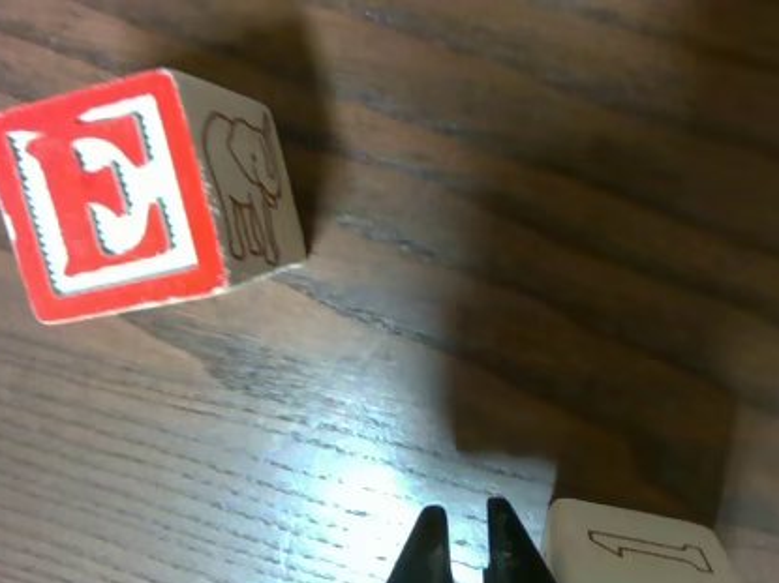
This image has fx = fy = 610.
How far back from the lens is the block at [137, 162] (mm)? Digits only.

78

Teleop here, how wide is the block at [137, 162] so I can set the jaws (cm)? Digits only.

3

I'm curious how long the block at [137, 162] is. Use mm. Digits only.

41

